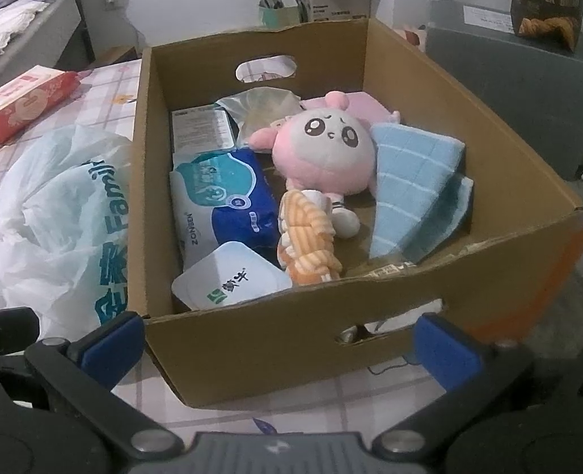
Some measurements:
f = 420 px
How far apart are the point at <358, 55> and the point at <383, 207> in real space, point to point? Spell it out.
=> twenty-four centimetres
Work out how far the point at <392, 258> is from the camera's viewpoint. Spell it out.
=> thirty-one centimetres
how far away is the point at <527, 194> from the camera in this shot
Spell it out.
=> twenty-eight centimetres
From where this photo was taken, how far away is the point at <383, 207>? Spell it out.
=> thirty-three centimetres
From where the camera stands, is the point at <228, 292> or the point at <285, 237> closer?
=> the point at <228, 292>
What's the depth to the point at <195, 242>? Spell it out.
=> twenty-eight centimetres
